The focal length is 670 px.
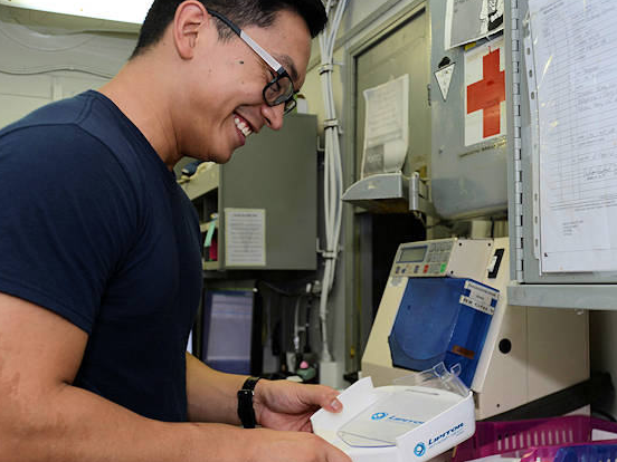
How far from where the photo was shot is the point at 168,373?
1011 mm

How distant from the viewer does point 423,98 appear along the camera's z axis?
2092 mm

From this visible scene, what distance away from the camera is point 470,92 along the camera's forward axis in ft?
5.00

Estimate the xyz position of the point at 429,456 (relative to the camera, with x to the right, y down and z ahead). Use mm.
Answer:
(182, 339, 1005)

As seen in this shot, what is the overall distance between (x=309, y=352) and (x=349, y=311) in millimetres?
366

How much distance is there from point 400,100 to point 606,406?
117 cm

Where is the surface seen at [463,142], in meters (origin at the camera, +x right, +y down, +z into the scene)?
(0.36, -0.21, 1.55)

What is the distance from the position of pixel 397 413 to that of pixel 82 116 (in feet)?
2.20

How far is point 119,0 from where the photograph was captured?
9.09 feet

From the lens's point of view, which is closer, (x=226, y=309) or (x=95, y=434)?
(x=95, y=434)

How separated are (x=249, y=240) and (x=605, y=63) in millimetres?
1907

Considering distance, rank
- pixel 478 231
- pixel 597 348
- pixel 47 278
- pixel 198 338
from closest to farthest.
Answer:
pixel 47 278 → pixel 597 348 → pixel 478 231 → pixel 198 338

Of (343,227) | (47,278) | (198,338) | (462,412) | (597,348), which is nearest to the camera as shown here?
(47,278)

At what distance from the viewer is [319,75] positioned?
301cm

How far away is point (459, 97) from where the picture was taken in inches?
61.4

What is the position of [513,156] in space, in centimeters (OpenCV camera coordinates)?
(35, -13, 113)

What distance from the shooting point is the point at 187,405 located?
49.2 inches

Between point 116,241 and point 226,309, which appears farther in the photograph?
point 226,309

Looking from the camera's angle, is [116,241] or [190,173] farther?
[190,173]

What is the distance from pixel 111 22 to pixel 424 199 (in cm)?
212

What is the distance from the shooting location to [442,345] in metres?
1.44

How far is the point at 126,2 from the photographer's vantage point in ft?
9.15

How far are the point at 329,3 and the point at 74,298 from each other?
2.24 metres
